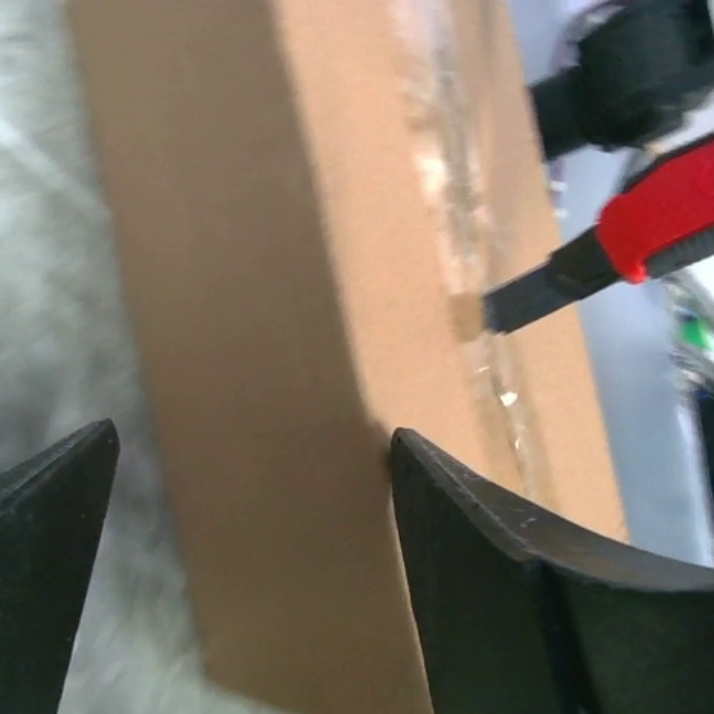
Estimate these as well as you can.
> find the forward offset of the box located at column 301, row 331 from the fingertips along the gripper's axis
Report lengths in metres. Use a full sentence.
The remaining forward travel before the fingers are even with the box located at column 301, row 331 is 0.03 metres.
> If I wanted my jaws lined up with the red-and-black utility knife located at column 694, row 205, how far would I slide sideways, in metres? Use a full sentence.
The left/right displacement of the red-and-black utility knife located at column 694, row 205 relative to the tool tip is 0.12 metres right.
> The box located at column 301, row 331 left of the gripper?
nope
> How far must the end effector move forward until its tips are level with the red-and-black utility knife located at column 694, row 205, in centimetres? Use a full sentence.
Depth-wise, along the approach, the red-and-black utility knife located at column 694, row 205 lies in front of the fingers by 6 centimetres.
